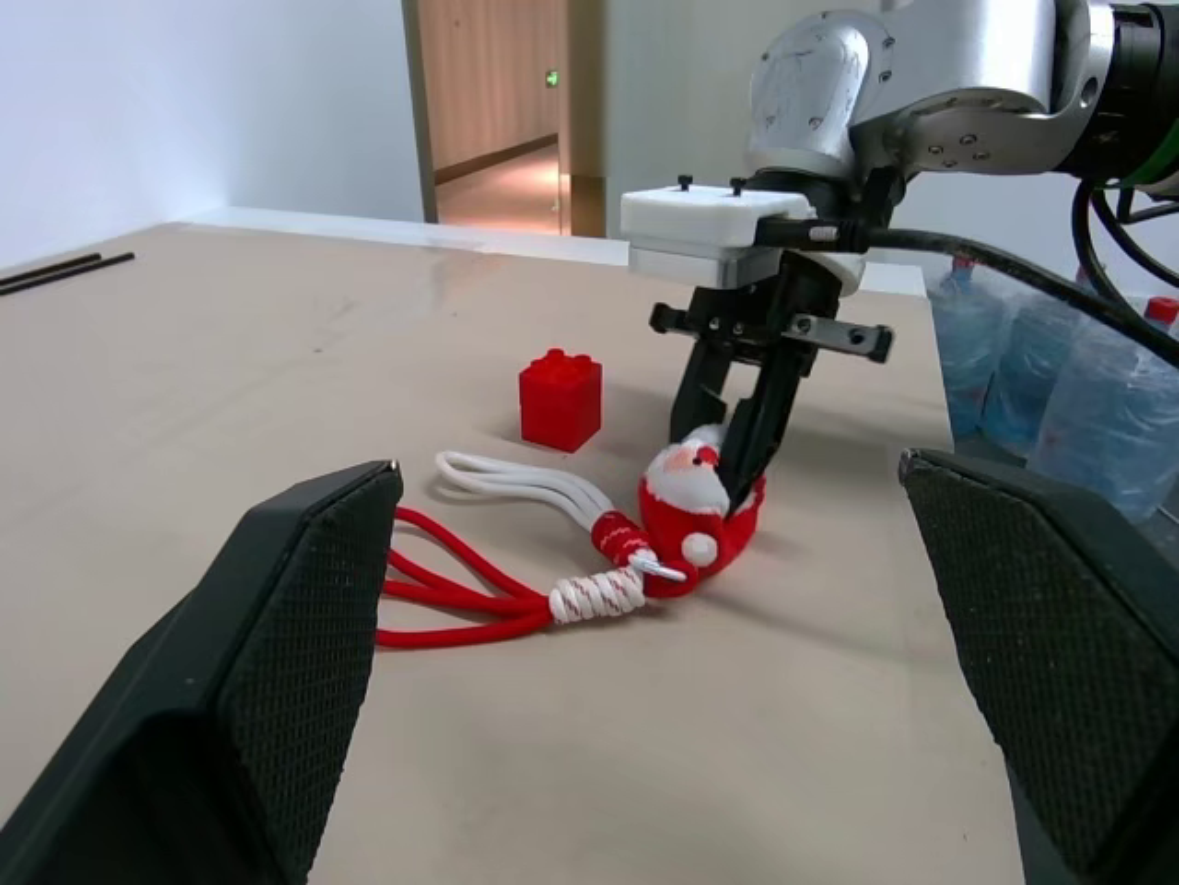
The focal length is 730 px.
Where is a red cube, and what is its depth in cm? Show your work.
Position in the image: (559, 386)
Edges: (560, 351), (560, 450)
Size in the image = 450 - 351 = 99 px
Real size ~ 4.9 cm
Distance = focal length * real size / size in the image = 730 * 4.9 / 99 = 36.1 cm
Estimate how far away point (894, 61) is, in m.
0.255
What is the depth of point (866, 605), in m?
0.255
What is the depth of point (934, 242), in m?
0.226
